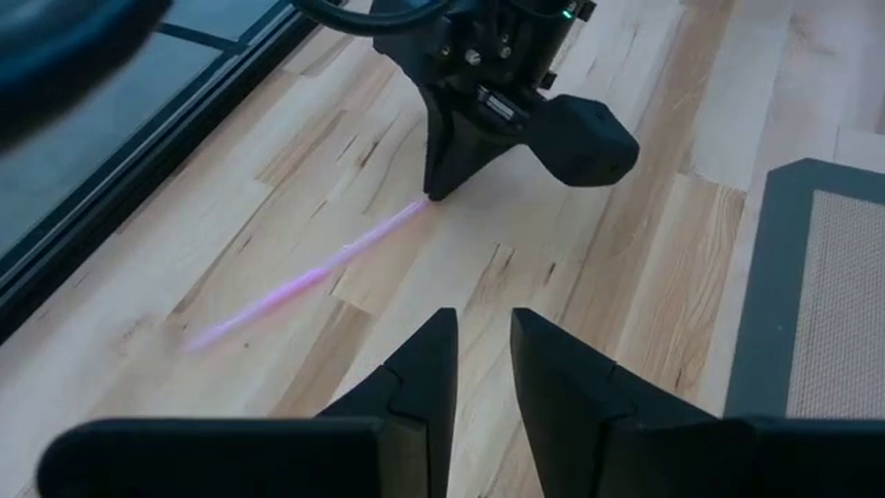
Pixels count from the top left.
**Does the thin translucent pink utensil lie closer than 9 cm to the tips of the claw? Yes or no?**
No.

